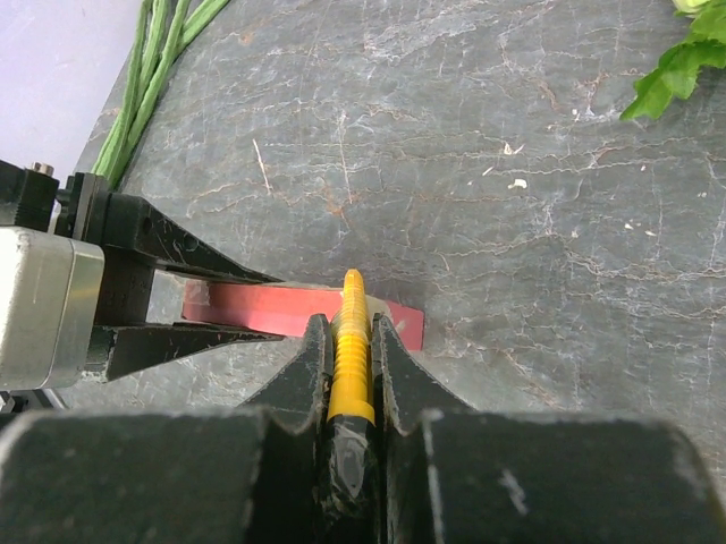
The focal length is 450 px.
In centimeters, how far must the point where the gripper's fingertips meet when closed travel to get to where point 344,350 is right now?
3.5

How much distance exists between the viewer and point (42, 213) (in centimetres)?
12.1

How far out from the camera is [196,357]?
0.379m

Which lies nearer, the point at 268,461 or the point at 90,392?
the point at 268,461

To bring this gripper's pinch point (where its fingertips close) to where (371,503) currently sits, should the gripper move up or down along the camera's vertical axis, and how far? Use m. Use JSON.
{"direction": "down", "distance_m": 0.021}

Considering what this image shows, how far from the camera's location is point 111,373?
0.167 metres

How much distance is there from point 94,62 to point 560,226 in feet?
2.298

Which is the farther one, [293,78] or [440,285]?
[293,78]

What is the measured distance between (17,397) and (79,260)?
0.522m

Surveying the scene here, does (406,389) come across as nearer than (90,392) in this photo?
Yes

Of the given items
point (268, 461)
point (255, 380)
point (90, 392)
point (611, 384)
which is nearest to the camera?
point (268, 461)

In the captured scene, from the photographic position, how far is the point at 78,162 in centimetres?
61.1

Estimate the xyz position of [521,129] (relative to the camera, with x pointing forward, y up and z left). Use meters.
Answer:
(0.275, 0.089, -0.100)

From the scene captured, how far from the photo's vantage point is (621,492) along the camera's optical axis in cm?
3.1

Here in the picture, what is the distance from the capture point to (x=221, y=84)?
1.532ft

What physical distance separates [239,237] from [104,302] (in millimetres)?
214

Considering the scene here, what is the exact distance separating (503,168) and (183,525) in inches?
10.90

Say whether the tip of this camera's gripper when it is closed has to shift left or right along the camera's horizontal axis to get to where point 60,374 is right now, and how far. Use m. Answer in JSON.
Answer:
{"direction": "left", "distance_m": 0.080}

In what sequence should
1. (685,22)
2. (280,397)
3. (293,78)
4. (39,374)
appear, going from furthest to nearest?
(293,78) > (685,22) > (39,374) > (280,397)

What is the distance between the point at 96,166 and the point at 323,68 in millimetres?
333

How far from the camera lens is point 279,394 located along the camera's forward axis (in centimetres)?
8.6

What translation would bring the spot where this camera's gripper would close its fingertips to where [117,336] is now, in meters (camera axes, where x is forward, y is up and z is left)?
(0.018, -0.006, 0.090)

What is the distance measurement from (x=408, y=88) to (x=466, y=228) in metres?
0.126

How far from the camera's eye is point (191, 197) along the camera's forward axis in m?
0.443

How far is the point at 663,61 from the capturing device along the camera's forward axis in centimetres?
20.9

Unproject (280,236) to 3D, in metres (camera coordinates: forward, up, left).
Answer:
(0.362, 0.030, 0.065)

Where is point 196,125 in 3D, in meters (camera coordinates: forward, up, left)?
(0.472, 0.158, 0.176)
